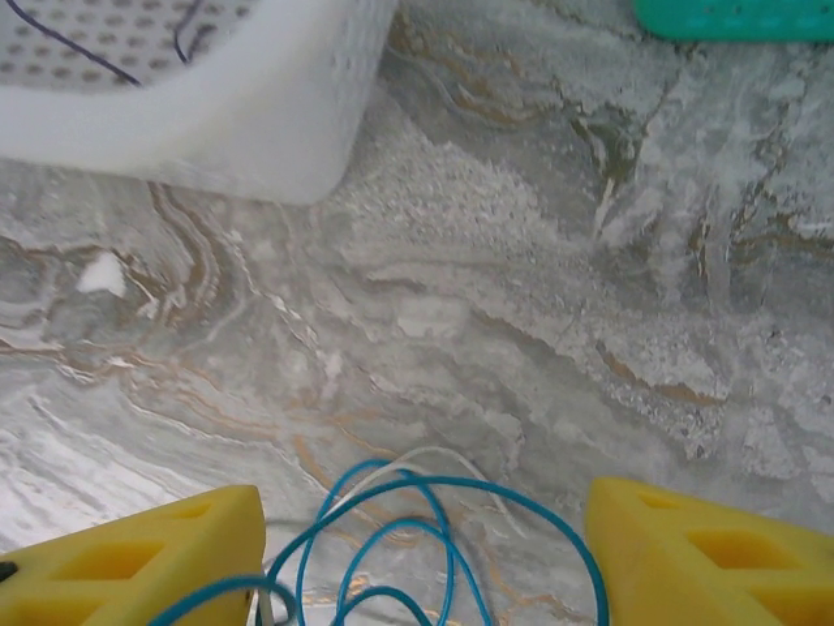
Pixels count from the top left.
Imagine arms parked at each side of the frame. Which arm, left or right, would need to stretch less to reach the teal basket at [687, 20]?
right

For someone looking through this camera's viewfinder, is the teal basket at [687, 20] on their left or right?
right

